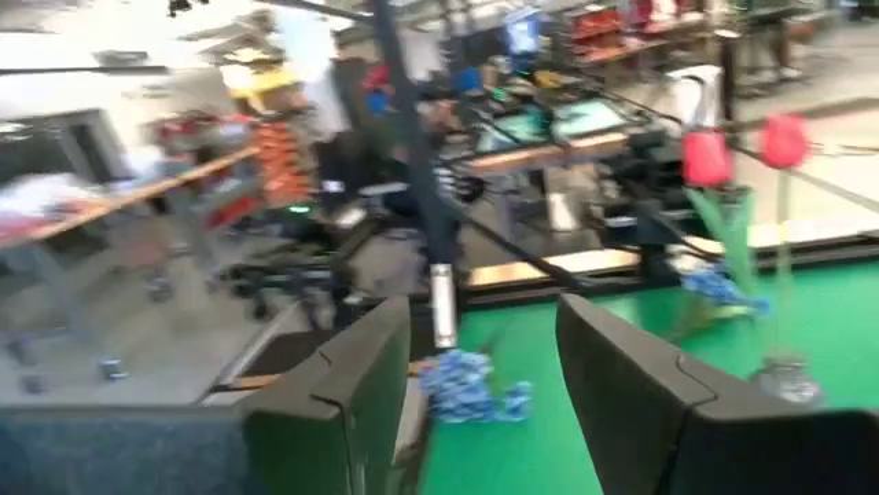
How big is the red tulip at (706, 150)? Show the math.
Physical size ≈ 7.1 cm
Edge pixels: (705, 129), (708, 186)
Apparent size = sqrt((708 - 705)^2 + (186 - 129)^2) = 57 px
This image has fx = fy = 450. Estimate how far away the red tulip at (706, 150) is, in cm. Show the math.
Distance = focal length * physical size / apparent size = 450 * 7.1 / 57 = 56.1 cm
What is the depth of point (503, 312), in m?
0.85
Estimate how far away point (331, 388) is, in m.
0.06
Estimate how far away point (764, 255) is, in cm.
76.8
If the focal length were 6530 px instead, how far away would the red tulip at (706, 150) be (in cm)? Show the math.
Distance = focal length * physical size / apparent size = 6530 * 7.1 / 57 = 813.4 cm
